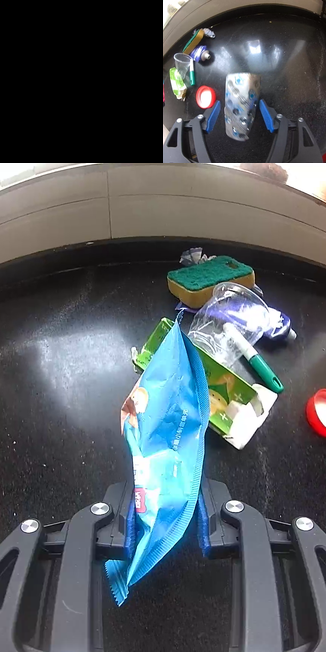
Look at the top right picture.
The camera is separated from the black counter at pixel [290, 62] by 13.9 cm.
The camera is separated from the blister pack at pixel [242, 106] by 9.4 cm.
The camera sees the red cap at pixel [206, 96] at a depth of 15.9 cm.
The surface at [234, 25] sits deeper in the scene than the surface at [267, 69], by 5.8 cm.
